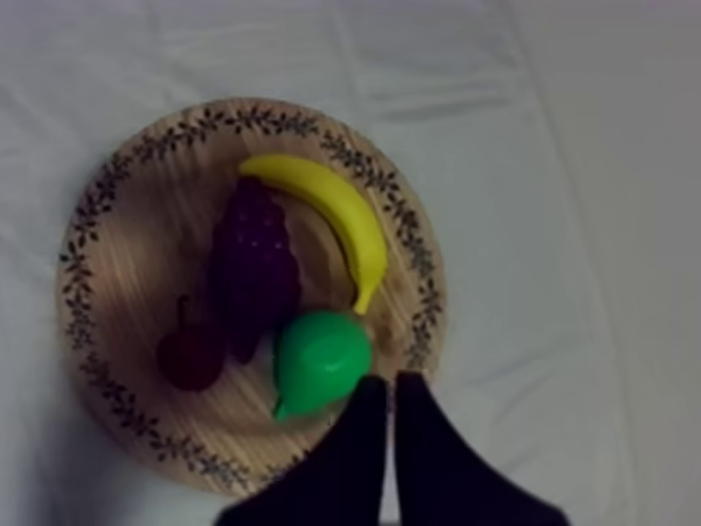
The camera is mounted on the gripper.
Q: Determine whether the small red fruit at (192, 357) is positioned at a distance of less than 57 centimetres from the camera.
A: yes
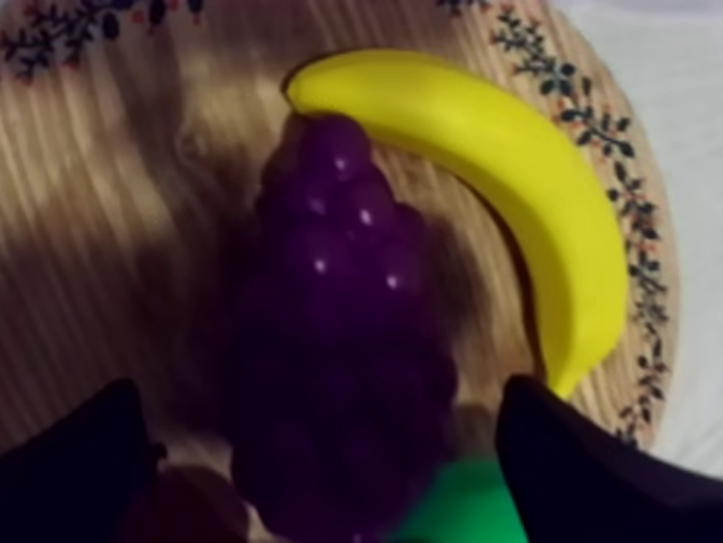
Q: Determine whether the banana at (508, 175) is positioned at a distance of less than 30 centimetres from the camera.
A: yes
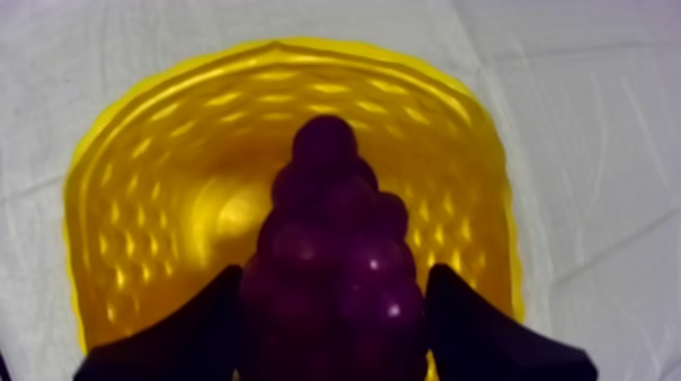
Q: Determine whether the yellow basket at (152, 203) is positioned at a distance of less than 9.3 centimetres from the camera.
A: no
